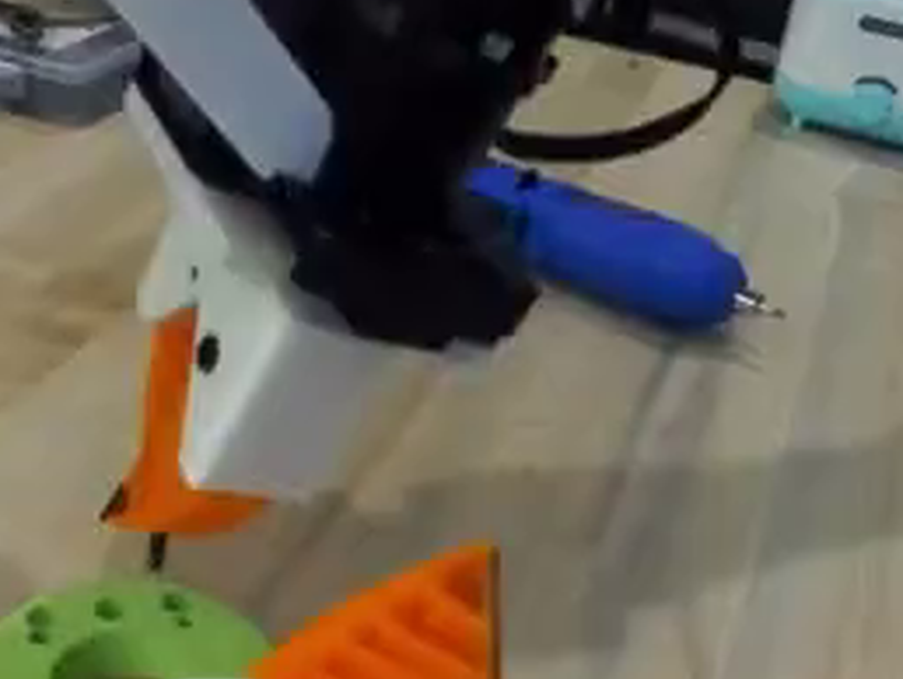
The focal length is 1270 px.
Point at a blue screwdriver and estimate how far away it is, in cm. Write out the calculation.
Position in the image: (621, 253)
Opposite edges: (606, 304), (637, 211)
Size in the image = √((637 − 606)² + (304 − 211)²) = 98 px
True size ≈ 4.4 cm
Distance from the camera = focal length × true size / size in the image = 1270 × 4.4 / 98 = 57.0 cm
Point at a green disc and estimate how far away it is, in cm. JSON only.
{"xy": [68, 673], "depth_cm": 35.9}
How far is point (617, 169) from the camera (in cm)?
74.3
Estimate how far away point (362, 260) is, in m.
0.27
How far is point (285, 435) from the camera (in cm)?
30.0
